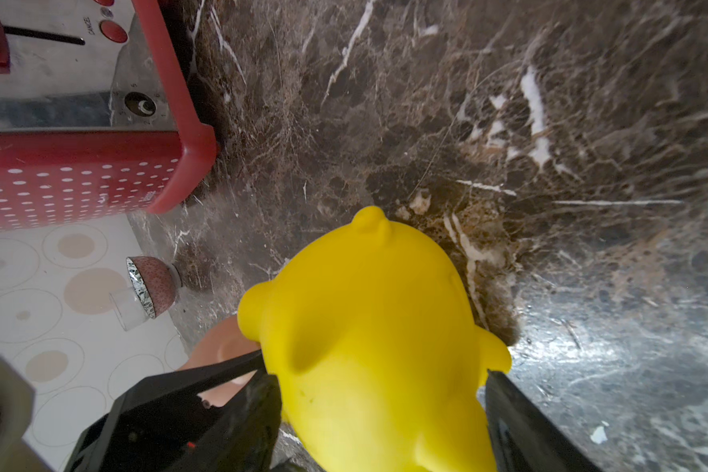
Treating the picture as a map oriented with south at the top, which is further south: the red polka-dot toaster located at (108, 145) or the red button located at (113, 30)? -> the red button
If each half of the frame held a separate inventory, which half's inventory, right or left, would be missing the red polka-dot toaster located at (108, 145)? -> right
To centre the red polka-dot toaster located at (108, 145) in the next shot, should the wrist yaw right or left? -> left
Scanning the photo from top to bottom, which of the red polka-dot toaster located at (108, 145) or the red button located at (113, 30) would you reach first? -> the red button
